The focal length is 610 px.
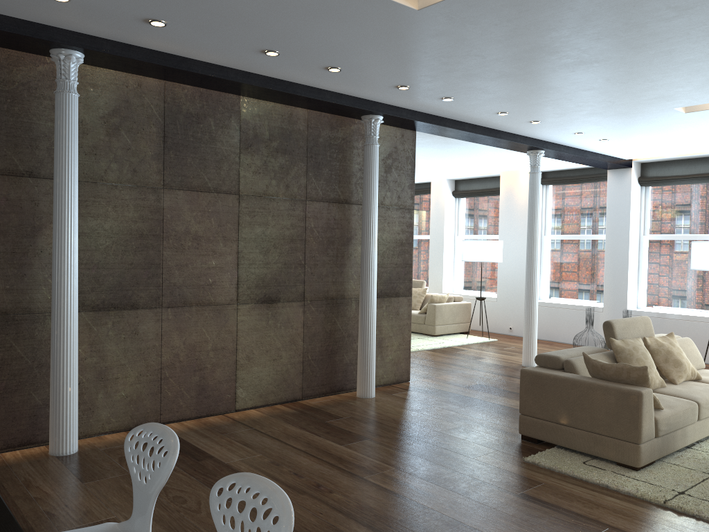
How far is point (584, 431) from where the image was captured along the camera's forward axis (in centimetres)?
460

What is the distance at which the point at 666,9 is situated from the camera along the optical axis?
3.65m

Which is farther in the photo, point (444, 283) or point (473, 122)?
point (444, 283)

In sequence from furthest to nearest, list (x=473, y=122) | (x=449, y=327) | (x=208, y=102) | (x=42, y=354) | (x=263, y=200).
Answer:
(x=449, y=327), (x=473, y=122), (x=263, y=200), (x=208, y=102), (x=42, y=354)

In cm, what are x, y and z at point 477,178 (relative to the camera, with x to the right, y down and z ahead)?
(245, -175, 1224)

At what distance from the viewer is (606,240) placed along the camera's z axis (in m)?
9.89

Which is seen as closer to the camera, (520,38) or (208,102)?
(520,38)

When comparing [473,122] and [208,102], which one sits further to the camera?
[473,122]

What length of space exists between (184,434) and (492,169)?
25.3ft

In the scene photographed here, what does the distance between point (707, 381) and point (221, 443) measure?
439cm

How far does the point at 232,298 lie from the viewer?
5613 mm

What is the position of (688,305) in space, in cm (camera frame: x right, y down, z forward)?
(504, 59, 926)

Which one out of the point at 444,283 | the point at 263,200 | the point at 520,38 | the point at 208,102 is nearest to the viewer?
the point at 520,38

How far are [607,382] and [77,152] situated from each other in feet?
13.9

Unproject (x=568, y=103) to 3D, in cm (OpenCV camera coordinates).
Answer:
(209, -159, 600)

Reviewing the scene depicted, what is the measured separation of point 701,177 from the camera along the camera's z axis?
9.00 meters

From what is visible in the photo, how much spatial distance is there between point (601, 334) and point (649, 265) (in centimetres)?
132

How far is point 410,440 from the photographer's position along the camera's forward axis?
4940 mm

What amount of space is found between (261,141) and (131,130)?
1.22 m

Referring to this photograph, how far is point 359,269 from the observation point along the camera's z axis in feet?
21.6

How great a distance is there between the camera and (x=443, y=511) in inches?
142

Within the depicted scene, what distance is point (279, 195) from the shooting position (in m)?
5.90

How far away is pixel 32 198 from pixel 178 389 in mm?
1944
